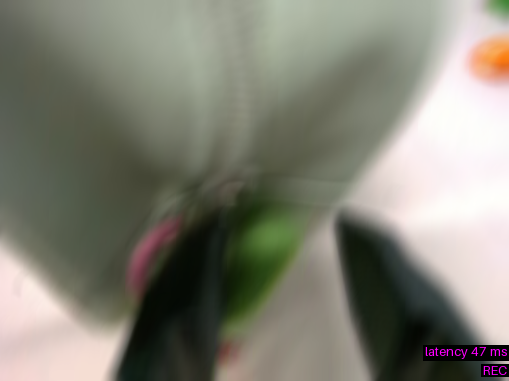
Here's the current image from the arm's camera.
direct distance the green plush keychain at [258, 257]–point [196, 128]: 0.037 m
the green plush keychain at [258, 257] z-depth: 0.084 m
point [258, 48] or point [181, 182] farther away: point [181, 182]
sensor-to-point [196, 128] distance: 0.072 m
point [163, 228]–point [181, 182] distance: 0.013 m
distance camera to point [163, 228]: 0.084 m
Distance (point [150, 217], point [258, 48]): 0.054 m
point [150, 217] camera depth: 0.090 m
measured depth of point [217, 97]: 0.070 m
